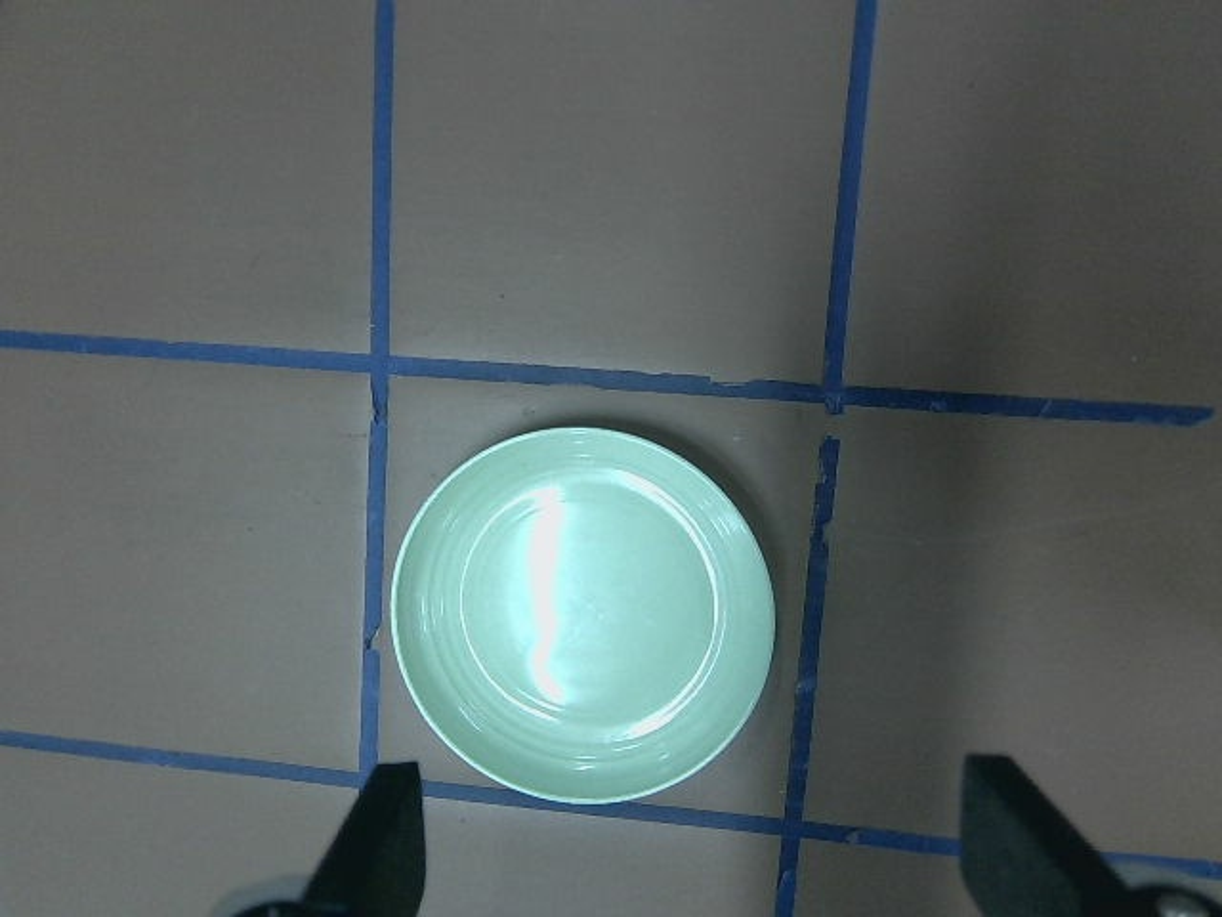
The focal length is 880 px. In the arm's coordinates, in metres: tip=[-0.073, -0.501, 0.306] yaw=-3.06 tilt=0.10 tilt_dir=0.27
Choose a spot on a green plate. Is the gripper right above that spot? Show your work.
Green plate: pixel (583, 612)
Where the gripper would land: (699, 497)
Gap right in the picture ≈ -0.064 m
Gap up in the picture ≈ -0.065 m
Picture right, in the arm's axes = (cos(yaw), sin(yaw)) = (cos(-3.06), sin(-3.06)) = (-0.997, -0.082)
Picture up, in the arm's axes = (-sin(yaw), cos(yaw)) = (0.082, -0.997)
Move = gap right · picture right + gap up · picture up = -0.064 · (-0.997, -0.082) + (-0.065) · (0.082, -0.997) = (0.058, 0.070) m
New position = tip + move = (-0.073, -0.501) + (0.058, 0.070) = (-0.015, -0.431) m
Distance to move = √(0.058² + 0.070²) = 0.091 m
Lined up (within 0.02 m)? 0.091 ≥ 0.02, so no
